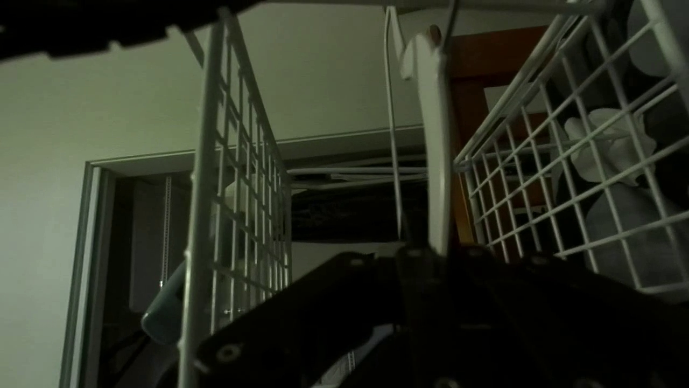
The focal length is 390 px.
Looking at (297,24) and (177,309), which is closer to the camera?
(177,309)

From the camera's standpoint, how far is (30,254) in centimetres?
132.7

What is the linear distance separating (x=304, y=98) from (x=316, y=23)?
0.330 meters

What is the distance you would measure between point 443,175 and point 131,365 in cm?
195.8

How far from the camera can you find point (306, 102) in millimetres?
1478

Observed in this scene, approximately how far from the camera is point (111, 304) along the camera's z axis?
154.6cm

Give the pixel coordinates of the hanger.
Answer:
(436, 145)

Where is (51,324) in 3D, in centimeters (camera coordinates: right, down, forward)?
(-94.7, 41.3, 126.5)

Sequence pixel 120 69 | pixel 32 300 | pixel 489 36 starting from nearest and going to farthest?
pixel 489 36, pixel 32 300, pixel 120 69

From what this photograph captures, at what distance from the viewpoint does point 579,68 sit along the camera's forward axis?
1.494 ft

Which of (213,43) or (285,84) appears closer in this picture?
(213,43)

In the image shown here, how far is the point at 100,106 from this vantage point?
1.485m

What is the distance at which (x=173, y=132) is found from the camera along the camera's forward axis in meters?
1.453

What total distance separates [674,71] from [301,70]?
57.19 inches

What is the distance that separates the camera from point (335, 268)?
11.7 centimetres

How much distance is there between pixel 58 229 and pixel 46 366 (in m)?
0.436

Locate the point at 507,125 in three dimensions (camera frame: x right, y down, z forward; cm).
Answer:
(12.4, -5.4, 30.5)

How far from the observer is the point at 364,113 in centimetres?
145.7
